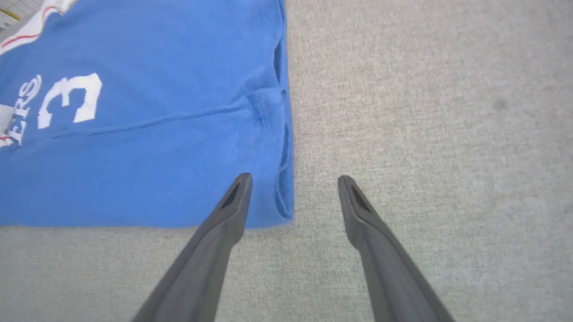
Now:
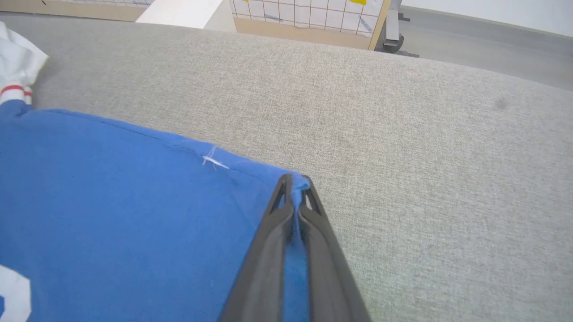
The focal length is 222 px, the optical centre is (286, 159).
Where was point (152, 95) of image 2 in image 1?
out of view
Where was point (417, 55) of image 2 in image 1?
out of view
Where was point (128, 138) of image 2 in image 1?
out of view
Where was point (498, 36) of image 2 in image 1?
out of view
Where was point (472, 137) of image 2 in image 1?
out of view
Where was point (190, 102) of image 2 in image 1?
out of view
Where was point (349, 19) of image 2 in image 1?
out of view
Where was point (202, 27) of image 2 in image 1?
out of view
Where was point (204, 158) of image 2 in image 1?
out of view
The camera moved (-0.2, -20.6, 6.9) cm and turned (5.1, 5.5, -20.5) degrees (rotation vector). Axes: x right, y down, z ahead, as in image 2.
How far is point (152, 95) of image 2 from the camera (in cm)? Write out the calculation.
Match in image 1: out of view, so can't triangulate
Depth ≈ 20.0 cm
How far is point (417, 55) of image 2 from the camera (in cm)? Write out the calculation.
Match in image 1: out of view, so can't triangulate
Depth ≈ 72.2 cm
